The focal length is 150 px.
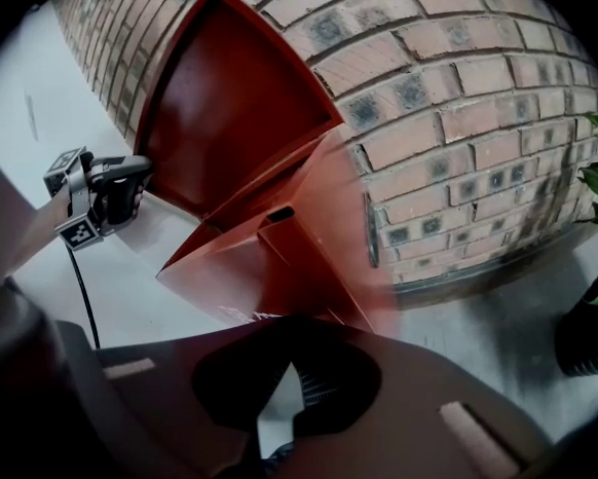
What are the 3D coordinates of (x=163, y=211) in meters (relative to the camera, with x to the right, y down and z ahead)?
(-0.355, -0.075, 0.327)

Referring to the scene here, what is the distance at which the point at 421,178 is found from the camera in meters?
0.209

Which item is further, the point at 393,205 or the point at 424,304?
the point at 424,304

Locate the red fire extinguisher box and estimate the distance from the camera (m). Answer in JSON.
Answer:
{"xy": [273, 252], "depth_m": 0.058}

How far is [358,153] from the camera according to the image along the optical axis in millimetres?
213

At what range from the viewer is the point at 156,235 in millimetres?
304

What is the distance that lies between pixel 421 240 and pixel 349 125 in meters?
0.270

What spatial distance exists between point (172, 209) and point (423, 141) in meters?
0.557

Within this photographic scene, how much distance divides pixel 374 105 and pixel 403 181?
12.7 centimetres

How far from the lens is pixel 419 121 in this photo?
155 millimetres

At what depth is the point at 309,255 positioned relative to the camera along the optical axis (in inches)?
2.05

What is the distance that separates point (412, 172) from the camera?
208 millimetres

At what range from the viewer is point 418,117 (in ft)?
0.496

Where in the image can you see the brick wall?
(458, 96)

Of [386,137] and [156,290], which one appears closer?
[386,137]

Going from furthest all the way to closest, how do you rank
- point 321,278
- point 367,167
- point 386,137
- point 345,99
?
point 367,167, point 386,137, point 345,99, point 321,278

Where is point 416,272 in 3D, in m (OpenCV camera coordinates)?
(0.313, 0.089, 0.354)

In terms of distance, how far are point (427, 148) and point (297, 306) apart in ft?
0.914

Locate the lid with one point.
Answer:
[234, 96]

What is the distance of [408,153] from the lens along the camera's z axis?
7.52 inches
